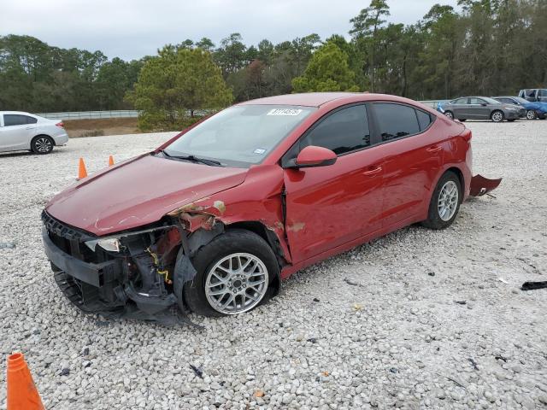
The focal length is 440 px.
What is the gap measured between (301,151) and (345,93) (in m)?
1.33

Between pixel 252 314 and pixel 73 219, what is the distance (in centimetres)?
153

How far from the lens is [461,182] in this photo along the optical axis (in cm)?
539

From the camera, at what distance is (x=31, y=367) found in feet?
9.62

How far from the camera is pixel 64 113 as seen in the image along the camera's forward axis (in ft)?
200

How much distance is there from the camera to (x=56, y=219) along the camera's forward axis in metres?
3.33

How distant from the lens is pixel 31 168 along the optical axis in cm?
1129

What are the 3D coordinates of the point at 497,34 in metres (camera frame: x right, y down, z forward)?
(24.76, -18.82, 48.38)

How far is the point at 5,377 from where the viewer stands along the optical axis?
283cm

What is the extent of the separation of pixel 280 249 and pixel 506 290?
203 cm

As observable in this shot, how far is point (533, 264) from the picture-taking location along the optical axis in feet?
14.3

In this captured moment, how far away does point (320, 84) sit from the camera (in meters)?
36.0

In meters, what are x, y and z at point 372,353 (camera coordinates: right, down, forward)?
(0.67, 1.01, 2.99)

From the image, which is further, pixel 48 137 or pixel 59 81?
pixel 59 81

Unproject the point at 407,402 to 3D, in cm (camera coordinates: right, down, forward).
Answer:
(78, 115, 254)

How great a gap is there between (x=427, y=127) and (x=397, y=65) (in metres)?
62.2

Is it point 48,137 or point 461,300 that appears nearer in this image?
point 461,300

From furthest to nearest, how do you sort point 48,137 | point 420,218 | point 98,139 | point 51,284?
point 98,139 > point 48,137 > point 420,218 > point 51,284

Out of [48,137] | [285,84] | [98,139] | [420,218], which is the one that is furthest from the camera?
[285,84]

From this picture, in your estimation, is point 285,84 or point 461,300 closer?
point 461,300

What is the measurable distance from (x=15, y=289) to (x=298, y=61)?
6532 cm

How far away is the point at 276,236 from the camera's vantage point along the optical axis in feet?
11.5

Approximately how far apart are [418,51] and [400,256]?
63.5 meters
